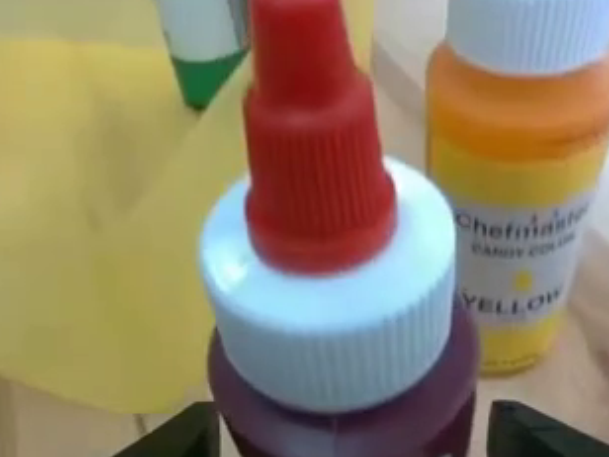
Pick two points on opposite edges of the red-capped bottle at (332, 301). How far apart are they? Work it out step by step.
Real size ≈ 2.5 cm
Endpoints: (214, 310), (454, 292)
Size in the image = √((454 - 214)² + (310 - 292)²) = 241 px
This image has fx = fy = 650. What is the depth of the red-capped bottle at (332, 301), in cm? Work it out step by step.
Depth = focal length × real size / size in the image = 650 × 2.5 / 241 = 6.7 cm
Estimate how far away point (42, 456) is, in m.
0.167
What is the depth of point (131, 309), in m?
0.194
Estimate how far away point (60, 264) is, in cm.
21.1
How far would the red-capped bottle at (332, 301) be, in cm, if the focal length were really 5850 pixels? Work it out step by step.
Depth = focal length × real size / size in the image = 5850 × 2.5 / 241 = 60.7 cm
